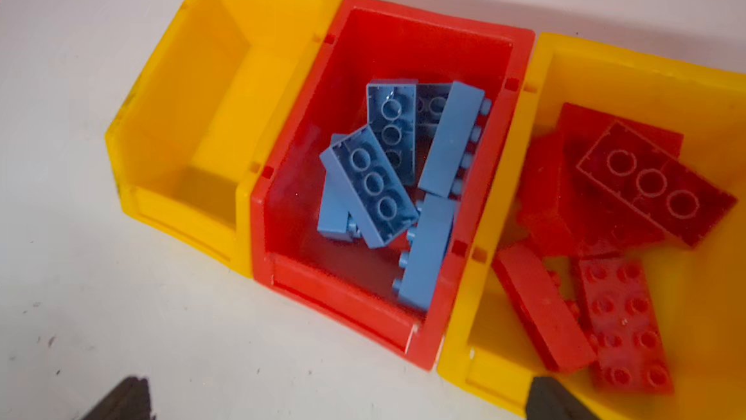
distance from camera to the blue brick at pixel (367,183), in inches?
approximately 10.7 in
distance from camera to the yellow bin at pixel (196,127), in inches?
approximately 14.0 in
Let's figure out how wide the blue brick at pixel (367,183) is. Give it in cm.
approximately 3.8 cm
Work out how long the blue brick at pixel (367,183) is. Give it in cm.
approximately 6.5 cm
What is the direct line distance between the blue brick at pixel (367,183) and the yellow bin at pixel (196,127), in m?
approximately 0.162 m
